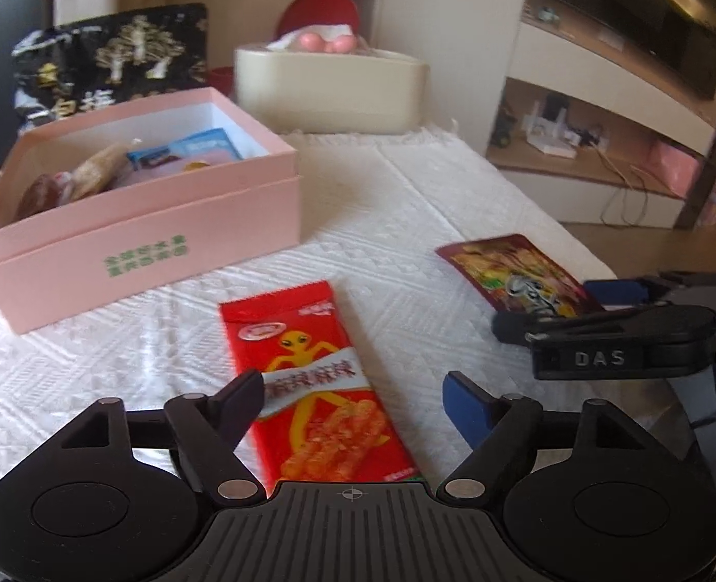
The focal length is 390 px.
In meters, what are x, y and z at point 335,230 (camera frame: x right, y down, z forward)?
(-0.016, -0.044, 0.277)

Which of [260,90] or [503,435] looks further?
[260,90]

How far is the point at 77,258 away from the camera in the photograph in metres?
0.16

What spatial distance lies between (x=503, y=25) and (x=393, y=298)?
1.08 m

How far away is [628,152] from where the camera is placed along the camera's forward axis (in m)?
1.69

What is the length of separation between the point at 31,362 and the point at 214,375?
111mm

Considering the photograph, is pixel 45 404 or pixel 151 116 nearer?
pixel 45 404

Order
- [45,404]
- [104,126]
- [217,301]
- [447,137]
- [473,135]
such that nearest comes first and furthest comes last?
1. [45,404]
2. [217,301]
3. [104,126]
4. [447,137]
5. [473,135]

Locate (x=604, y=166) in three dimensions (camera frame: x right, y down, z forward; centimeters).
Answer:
(118.8, -59.2, 151.5)

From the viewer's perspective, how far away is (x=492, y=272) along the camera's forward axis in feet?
0.80

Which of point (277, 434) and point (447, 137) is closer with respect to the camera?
point (277, 434)

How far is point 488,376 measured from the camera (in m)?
0.19

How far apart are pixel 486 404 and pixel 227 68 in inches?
28.06

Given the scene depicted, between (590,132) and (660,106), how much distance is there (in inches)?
16.62

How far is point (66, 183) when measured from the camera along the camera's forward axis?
20.5cm

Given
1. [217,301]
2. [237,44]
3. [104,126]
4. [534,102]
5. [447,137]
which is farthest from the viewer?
[534,102]

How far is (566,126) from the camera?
1523mm

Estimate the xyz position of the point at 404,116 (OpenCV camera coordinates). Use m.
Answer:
(0.059, -0.217, 0.444)

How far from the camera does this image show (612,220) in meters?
1.57

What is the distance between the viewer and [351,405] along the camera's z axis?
158 mm

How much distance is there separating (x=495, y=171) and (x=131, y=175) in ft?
1.23

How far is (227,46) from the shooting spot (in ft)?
2.17

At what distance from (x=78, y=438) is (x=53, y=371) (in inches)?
4.94
